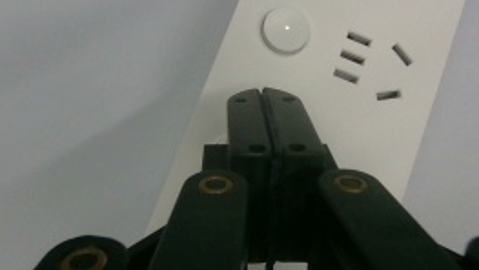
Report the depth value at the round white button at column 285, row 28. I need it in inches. 4.8
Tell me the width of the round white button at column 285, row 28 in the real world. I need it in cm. 1.5
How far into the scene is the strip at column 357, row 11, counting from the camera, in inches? 4.9
